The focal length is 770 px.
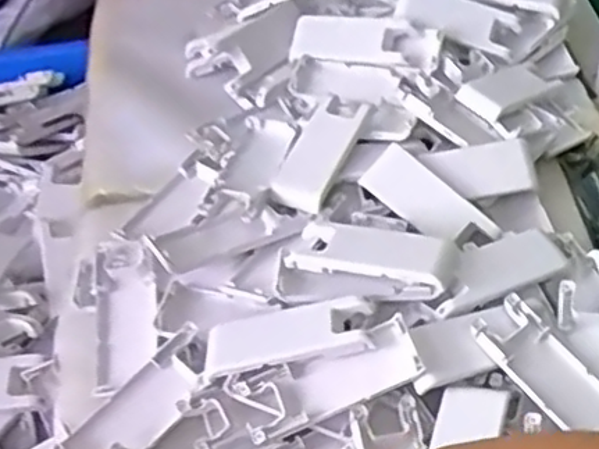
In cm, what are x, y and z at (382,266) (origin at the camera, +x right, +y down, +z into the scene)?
(5.2, 2.6, 47.5)

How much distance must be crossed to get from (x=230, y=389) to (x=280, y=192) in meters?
0.15

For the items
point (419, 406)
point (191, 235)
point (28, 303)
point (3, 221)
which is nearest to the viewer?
point (419, 406)

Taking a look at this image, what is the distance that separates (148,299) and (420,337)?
6.97 inches

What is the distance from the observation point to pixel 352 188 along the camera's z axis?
0.55 meters

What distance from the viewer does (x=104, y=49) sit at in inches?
29.30

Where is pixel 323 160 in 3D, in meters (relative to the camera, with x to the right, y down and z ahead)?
(0.018, -0.044, 0.552)

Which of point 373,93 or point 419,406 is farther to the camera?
point 373,93

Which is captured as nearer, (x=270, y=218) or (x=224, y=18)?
(x=270, y=218)

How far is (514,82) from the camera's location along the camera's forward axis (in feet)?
1.98

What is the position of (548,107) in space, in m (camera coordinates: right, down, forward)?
(0.197, -0.093, 0.599)

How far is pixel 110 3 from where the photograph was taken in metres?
0.77

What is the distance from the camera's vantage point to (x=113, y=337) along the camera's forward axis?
0.50m

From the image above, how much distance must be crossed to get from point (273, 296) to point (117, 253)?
11.6 cm

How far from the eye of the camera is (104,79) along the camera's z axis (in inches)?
29.57

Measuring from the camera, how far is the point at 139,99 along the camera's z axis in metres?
0.75

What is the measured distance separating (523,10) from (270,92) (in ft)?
0.72

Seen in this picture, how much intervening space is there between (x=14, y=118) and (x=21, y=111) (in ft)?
0.04

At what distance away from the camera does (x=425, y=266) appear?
468mm

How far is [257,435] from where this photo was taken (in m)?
0.44

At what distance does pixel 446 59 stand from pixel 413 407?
28.8 cm

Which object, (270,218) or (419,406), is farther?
(270,218)

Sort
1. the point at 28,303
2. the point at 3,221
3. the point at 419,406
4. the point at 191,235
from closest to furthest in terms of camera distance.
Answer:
the point at 419,406 → the point at 191,235 → the point at 28,303 → the point at 3,221
